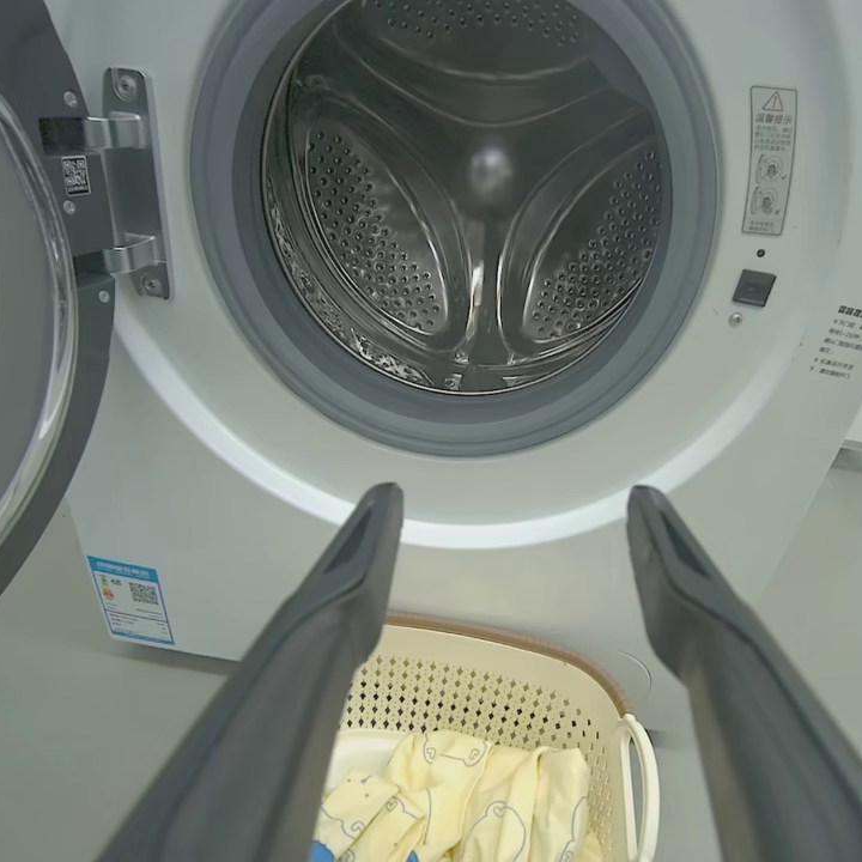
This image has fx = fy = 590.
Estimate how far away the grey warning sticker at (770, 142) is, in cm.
32.1
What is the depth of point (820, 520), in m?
1.012
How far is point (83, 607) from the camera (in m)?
0.620
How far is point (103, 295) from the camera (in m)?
0.351
